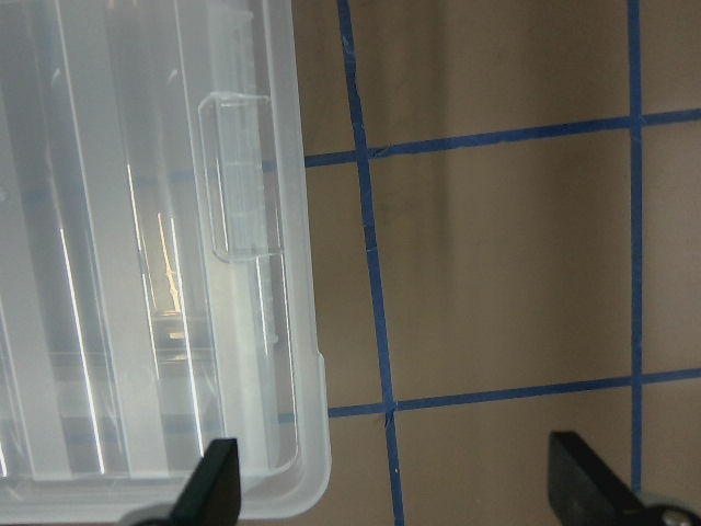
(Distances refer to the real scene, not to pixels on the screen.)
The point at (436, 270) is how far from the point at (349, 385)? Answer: 0.137 meters
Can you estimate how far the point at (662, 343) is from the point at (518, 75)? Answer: 0.283 meters
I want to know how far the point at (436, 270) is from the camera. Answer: 0.464 meters
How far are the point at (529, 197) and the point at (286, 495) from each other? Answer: 0.313 meters
